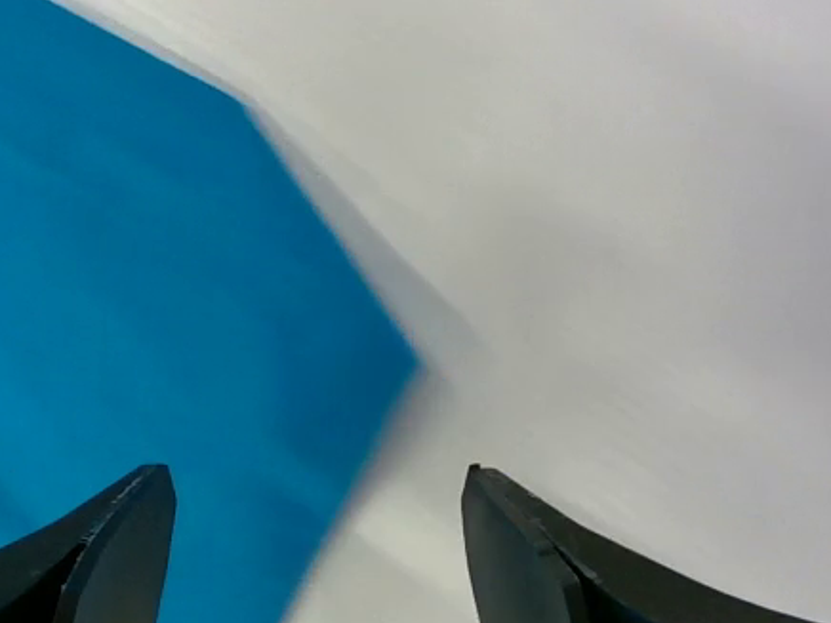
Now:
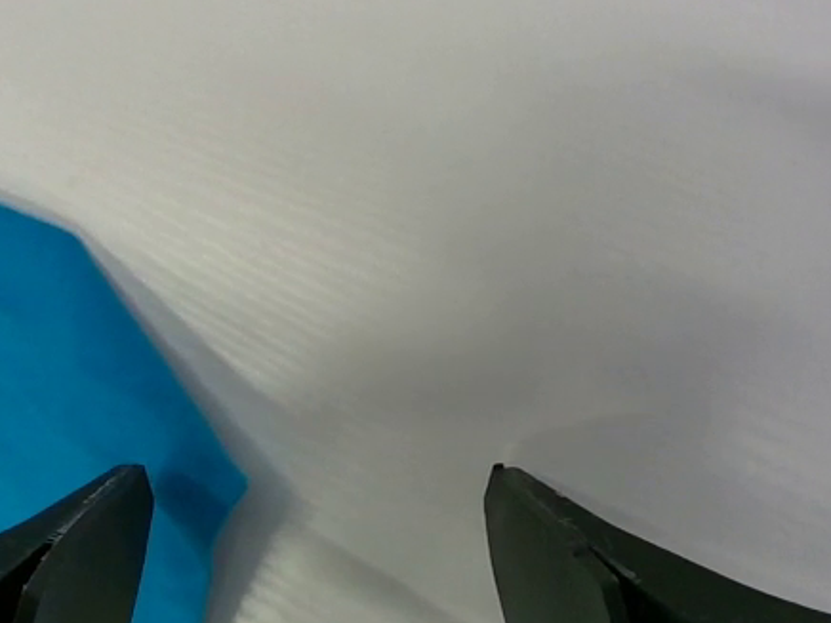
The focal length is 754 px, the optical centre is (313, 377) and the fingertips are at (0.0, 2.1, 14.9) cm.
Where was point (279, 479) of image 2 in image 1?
[439, 370]
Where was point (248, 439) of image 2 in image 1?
[413, 328]
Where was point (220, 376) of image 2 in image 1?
[392, 265]
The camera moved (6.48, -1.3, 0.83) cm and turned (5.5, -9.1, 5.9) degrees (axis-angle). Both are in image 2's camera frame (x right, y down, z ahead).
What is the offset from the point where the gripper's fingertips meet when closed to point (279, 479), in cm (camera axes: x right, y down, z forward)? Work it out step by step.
Same point in image 1: (439, 370)
Lens distortion: small
Without the rotation = (439, 370) rotated by (-5.5, 9.1, -5.9) degrees = (569, 424)
Parallax in x = 569 - 279 = 290 px
Pixels from centre = 569 - 313 = 256 px
Depth = (focal length * move right - pixels from centre * move ahead) / parallax = (754 * 6.48 - 256 * 0.83) / 290 = (4885.92 - 212.48) / 290 = 4673.44 / 290 = 16.1 cm
Right of the camera = (x - centre x) * depth / focal length = (279 - 313) * 16.1 / 754 = -0.7 cm
Down from the camera = (y - centre y) * depth / focal length = (479 - 377) * 16.1 / 754 = 2.2 cm
From the fingertips = (right, down, depth) - fingertips = (-0.7, 2.2, 16.1) - (0.0, 2.1, 14.9) = (-0.7, 0.1, 1.2) cm
Would closing now pinch that exact spot? maybe
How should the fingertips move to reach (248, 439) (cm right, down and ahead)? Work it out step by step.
Same point in image 1: (413, 328)
Lens distortion: small
Without the rotation = (413, 328) rotated by (-5.5, 9.1, -5.9) degrees = (536, 383)
Parallax in x = 536 - 248 = 288 px
Pixels from centre = 536 - 313 = 223 px
Depth = (focal length * move right - pixels from centre * move ahead) / parallax = (754 * 6.48 - 223 * 0.83) / 288 = (4885.92 - 185.09) / 288 = 4700.83 / 288 = 16.3 cm
Right of the camera = (x - centre x) * depth / focal length = (248 - 313) * 16.3 / 754 = -1.4 cm
Down from the camera = (y - centre y) * depth / focal length = (439 - 377) * 16.3 / 754 = 1.3 cm
From the fingertips = (right, down, depth) - fingertips = (-1.4, 1.3, 16.3) - (0.0, 2.1, 14.9) = (-1.4, -0.8, 1.4) cm
Would closing now pinch that exact spot? maybe
